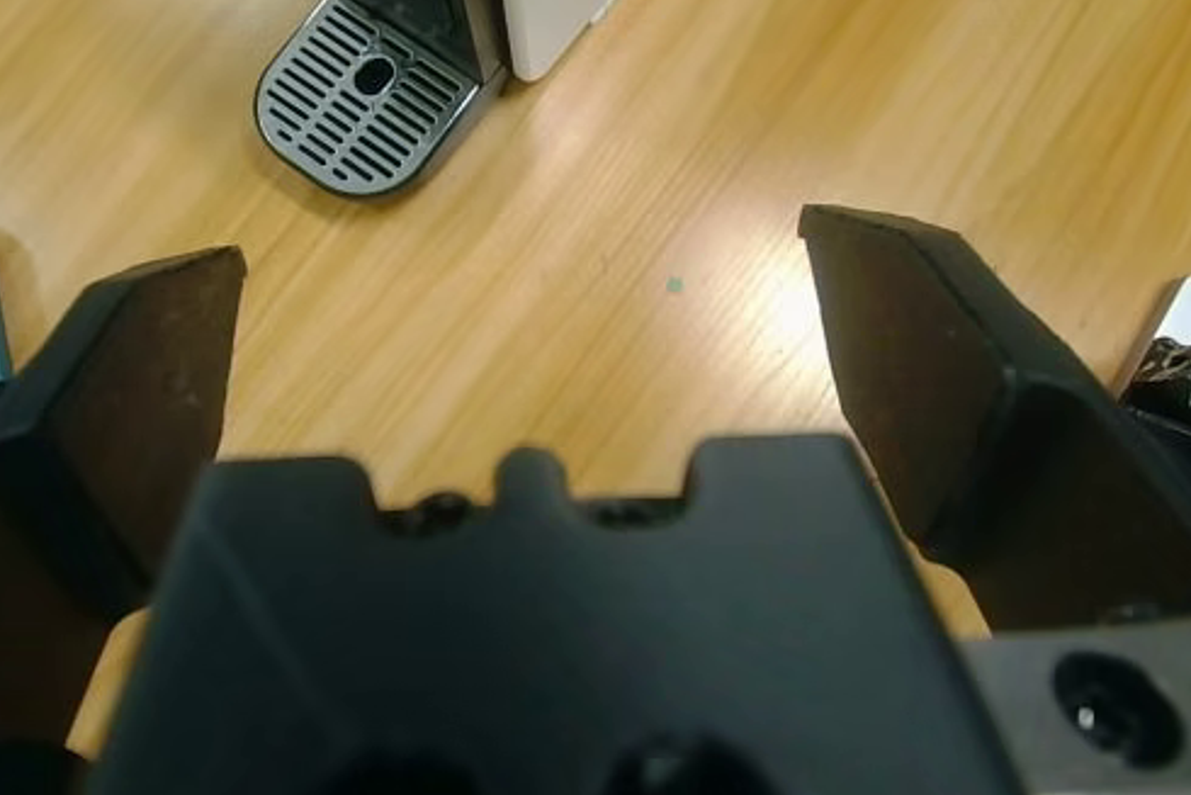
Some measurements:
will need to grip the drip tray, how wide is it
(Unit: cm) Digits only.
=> 8.3
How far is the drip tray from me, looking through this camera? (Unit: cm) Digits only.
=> 31.0
